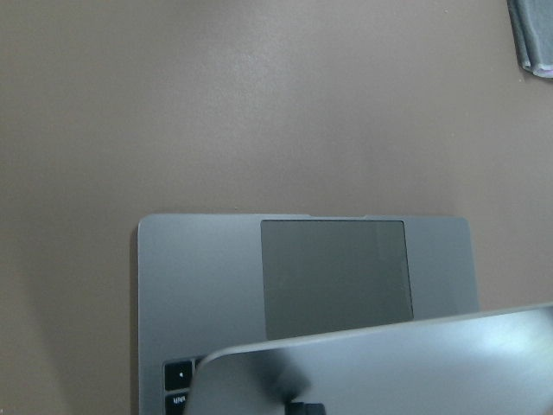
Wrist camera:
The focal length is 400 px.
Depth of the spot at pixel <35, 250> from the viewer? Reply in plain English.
About 237 mm from the camera.
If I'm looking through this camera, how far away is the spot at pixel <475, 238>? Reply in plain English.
About 403 mm from the camera.
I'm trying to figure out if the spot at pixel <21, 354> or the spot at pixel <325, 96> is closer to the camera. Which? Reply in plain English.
The spot at pixel <21, 354> is closest.
